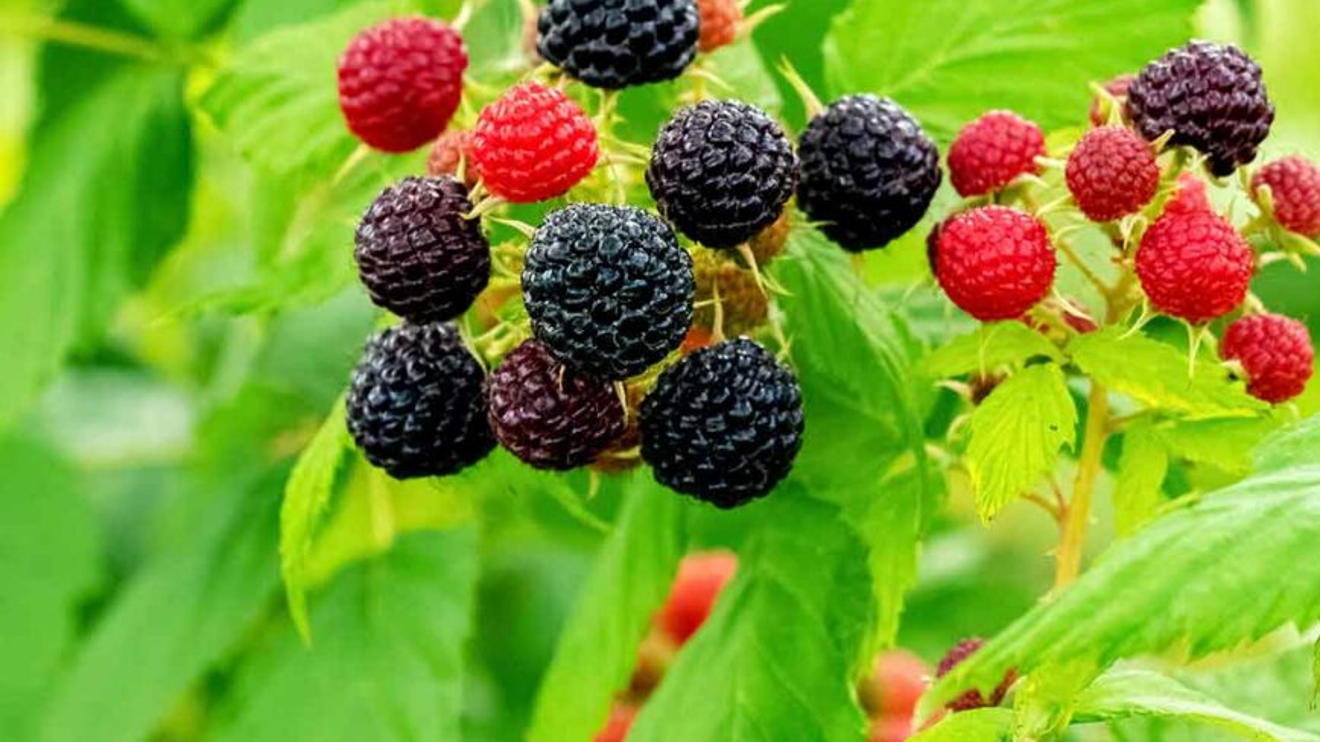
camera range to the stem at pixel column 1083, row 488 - 253 mm
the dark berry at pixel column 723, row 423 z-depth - 243 mm
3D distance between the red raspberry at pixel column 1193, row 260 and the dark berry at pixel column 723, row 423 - 42 mm
